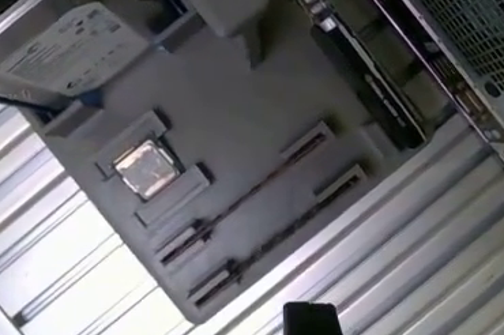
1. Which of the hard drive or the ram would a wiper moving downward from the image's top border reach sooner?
the hard drive
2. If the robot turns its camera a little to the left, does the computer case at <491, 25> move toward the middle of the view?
no
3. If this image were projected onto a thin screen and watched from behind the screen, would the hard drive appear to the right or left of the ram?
right
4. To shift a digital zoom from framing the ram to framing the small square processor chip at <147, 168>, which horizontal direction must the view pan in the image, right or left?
left
